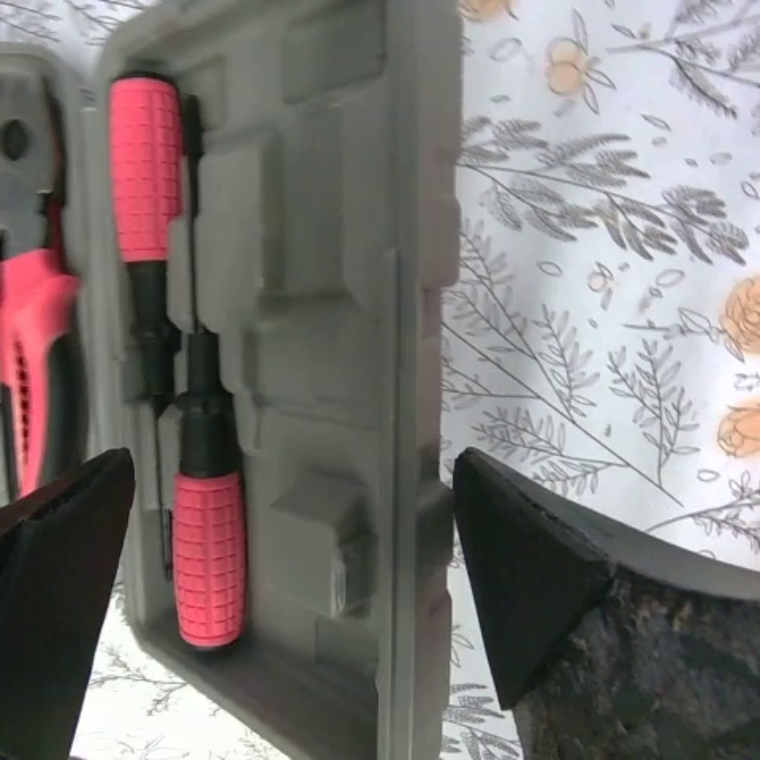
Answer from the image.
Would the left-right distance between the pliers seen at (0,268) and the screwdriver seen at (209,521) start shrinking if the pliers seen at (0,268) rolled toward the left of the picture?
No.
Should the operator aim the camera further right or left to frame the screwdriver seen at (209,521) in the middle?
Left.
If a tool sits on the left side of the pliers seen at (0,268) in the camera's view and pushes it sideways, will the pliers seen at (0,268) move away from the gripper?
No.
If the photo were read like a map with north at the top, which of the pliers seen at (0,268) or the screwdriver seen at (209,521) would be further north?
The pliers.
